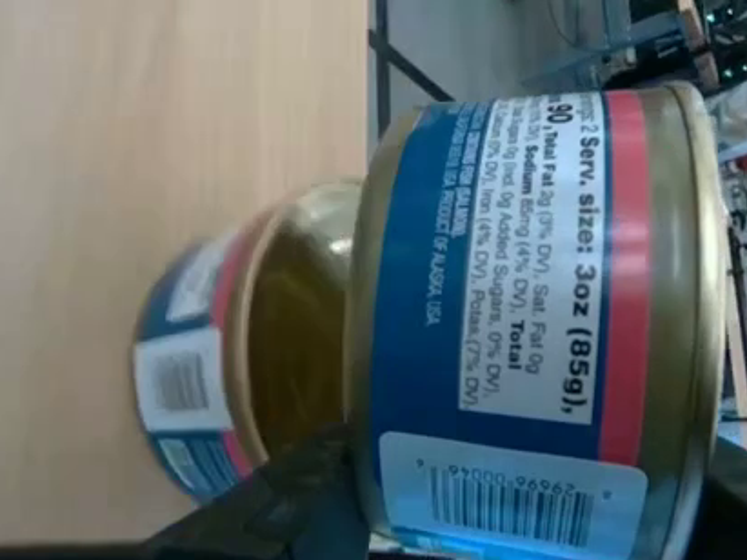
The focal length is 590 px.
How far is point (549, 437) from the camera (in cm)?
7.2
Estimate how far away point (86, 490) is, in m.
0.128
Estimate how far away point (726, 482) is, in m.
0.069
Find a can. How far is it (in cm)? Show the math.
Position in the image: (538, 333)
Opposite edges: (347, 336), (721, 342)
Size in pixels = √((721 - 347)² + (342 - 336)²) = 374 px
Actual size ≈ 4.5 cm
Depth = focal length · actual size / size in pixels = 590 · 4.5 / 374 = 7.1 cm
